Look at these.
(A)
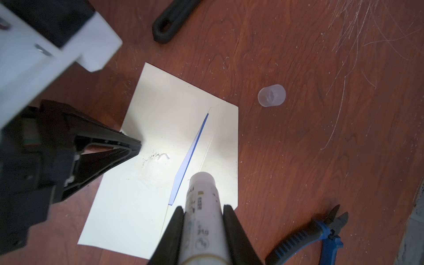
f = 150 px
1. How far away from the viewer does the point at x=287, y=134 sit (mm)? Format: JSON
{"estimate_mm": 225}
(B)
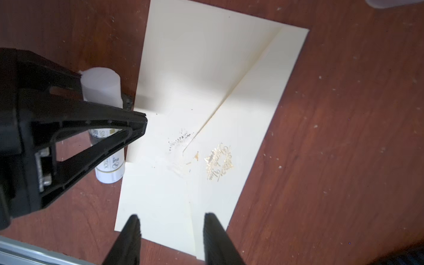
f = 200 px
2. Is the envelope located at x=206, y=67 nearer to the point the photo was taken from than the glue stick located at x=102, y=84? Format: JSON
{"estimate": false}
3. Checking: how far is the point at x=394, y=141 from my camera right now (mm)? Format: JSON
{"estimate_mm": 186}
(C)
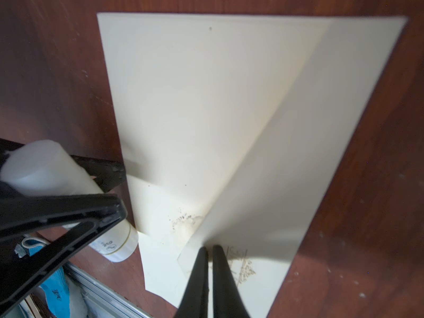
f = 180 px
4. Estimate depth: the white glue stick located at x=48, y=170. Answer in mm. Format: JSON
{"estimate_mm": 76}
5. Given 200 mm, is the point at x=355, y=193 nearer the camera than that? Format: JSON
{"estimate": true}
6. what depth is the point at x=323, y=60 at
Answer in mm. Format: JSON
{"estimate_mm": 55}
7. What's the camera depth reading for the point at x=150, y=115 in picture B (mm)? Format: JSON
{"estimate_mm": 164}
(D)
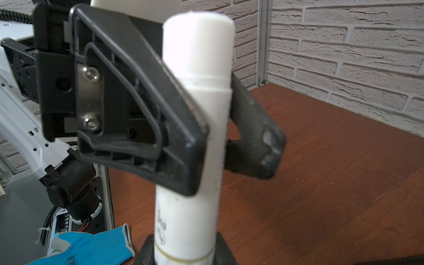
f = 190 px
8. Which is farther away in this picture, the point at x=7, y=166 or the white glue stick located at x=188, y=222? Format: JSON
{"estimate": "point at x=7, y=166"}
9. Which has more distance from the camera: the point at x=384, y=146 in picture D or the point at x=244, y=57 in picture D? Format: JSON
{"estimate": "point at x=244, y=57 in picture D"}
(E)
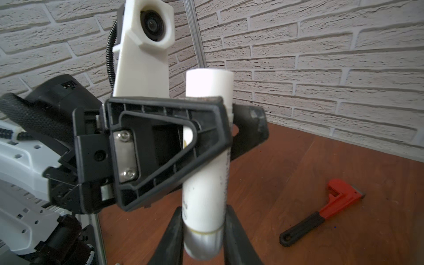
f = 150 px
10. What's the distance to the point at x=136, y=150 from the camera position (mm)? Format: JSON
{"estimate_mm": 87}
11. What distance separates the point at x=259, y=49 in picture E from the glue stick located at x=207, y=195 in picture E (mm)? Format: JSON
{"estimate_mm": 652}
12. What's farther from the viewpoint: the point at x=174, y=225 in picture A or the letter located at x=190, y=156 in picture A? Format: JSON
{"estimate": "letter located at x=190, y=156 in picture A"}
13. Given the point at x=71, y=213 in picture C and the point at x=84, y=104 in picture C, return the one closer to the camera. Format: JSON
{"estimate": "point at x=71, y=213 in picture C"}
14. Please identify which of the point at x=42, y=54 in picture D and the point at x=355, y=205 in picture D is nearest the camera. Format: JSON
{"estimate": "point at x=42, y=54 in picture D"}
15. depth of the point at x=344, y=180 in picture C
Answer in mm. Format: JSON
{"estimate_mm": 68}
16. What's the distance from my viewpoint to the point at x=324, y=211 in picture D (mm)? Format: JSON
{"estimate_mm": 395}
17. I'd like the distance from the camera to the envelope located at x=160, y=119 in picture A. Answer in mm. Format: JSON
{"estimate_mm": 188}
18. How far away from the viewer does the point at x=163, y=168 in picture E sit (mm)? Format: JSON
{"estimate_mm": 70}
